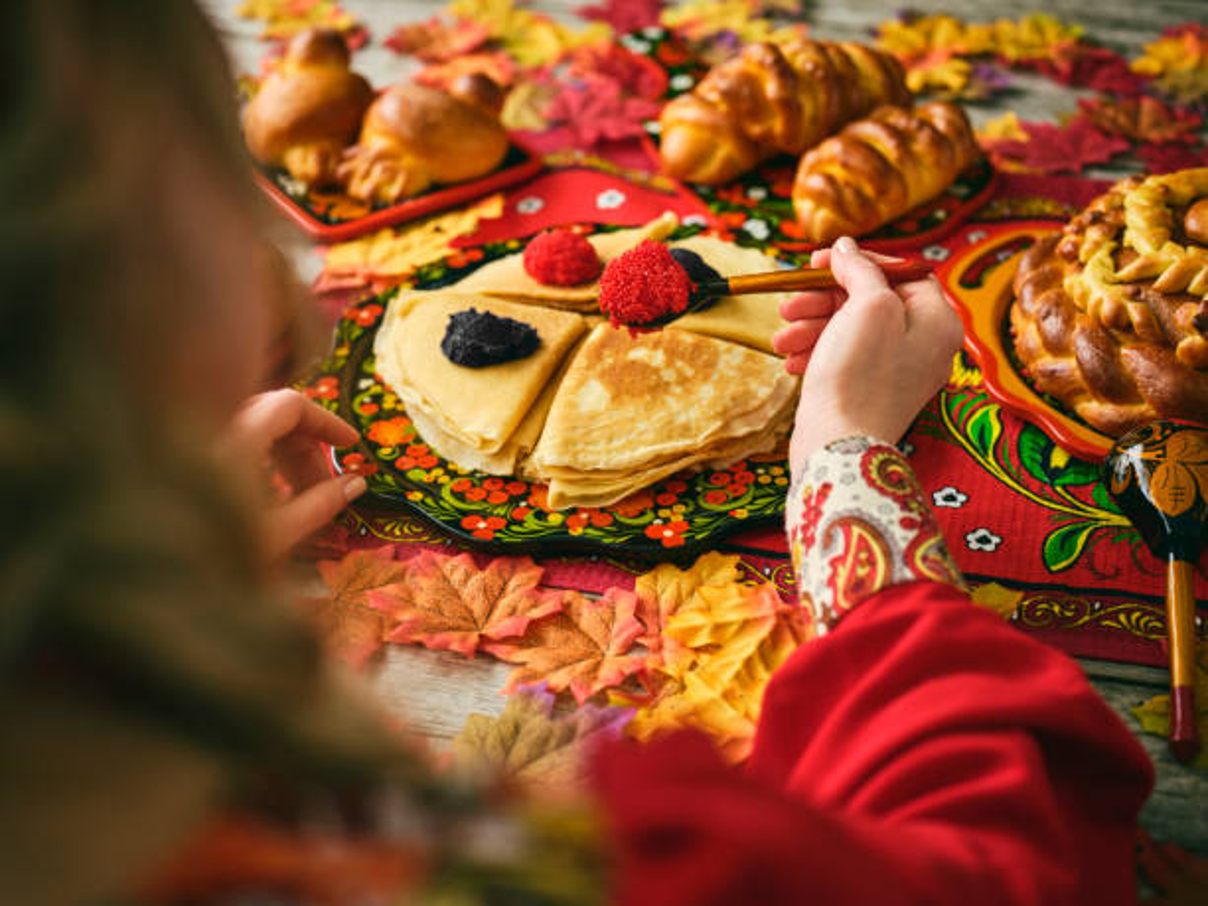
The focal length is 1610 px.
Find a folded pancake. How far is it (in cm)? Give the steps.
Pixel: (656, 411)
Endpoints: (526, 462), (786, 374)
Apparent size = √((786 − 526)² + (462 − 374)²) = 274 px
Actual size ≈ 14.6 cm
Depth = focal length × actual size / apparent size = 1610 × 14.6 / 274 = 85.8 cm
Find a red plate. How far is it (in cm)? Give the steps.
Pixel: (389, 216)
Endpoints: (287, 216), (539, 170)
Apparent size = √((539 − 287)² + (216 − 170)²) = 256 px
Actual size ≈ 16.6 cm
Depth = focal length × actual size / apparent size = 1610 × 16.6 / 256 = 104.4 cm
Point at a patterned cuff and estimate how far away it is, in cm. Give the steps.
Pixel: (861, 528)
Endpoints: (849, 439), (869, 597)
Apparent size = √((869 − 849)² + (597 − 439)²) = 159 px
Actual size ≈ 6.8 cm
Depth = focal length × actual size / apparent size = 1610 × 6.8 / 159 = 68.9 cm
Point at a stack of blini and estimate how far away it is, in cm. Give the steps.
Pixel: (593, 379)
Endpoints: (383, 379), (794, 379)
Apparent size = 794 − 383 = 411 px
Actual size ≈ 22.2 cm
Depth = focal length × actual size / apparent size = 1610 × 22.2 / 411 = 87.0 cm
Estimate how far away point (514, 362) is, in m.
0.89
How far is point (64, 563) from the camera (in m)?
0.46
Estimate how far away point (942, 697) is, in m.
0.60
